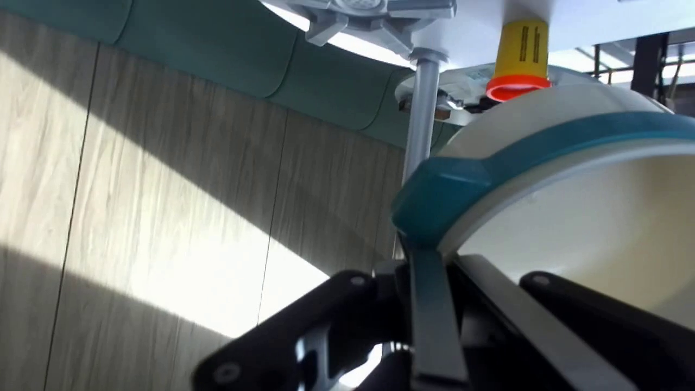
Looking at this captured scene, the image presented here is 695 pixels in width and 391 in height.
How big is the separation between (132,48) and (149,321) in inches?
47.40

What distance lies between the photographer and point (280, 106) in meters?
2.173

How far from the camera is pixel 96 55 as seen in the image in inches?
61.65

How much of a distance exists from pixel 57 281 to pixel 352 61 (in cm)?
171.7

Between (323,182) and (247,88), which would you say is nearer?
(247,88)

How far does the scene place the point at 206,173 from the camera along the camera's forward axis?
1936 millimetres

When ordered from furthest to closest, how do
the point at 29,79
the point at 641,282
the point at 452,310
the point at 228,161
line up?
the point at 228,161 > the point at 29,79 > the point at 641,282 > the point at 452,310

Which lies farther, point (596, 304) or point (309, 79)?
point (309, 79)

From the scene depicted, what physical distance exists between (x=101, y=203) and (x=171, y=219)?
29.7cm

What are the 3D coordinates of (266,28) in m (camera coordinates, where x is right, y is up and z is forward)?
(-0.388, 0.802, 1.883)

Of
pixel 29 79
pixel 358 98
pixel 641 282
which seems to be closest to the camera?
pixel 641 282

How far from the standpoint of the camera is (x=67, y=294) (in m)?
1.602

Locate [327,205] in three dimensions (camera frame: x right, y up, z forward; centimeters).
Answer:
(-13.4, -4.4, 251.6)

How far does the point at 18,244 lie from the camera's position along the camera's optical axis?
147.5 cm

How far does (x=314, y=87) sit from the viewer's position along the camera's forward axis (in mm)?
2119

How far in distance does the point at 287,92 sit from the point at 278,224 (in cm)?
73.9

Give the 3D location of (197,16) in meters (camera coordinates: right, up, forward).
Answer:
(-0.631, 0.762, 1.666)

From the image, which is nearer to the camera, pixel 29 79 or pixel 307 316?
pixel 307 316

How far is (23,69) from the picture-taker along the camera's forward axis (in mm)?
1425

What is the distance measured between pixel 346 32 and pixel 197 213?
174.7 centimetres

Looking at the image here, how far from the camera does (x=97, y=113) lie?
1587mm

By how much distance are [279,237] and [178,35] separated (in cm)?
115.4

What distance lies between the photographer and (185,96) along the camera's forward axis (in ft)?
5.952
